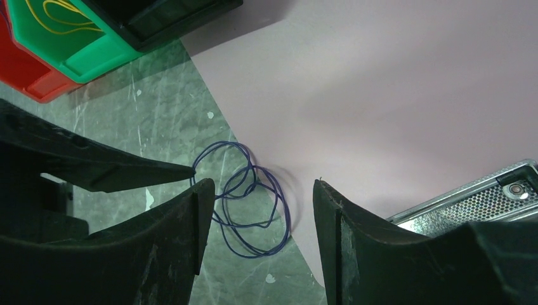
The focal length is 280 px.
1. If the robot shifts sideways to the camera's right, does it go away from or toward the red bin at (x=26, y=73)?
away from
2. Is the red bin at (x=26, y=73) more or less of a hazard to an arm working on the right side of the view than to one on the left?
less
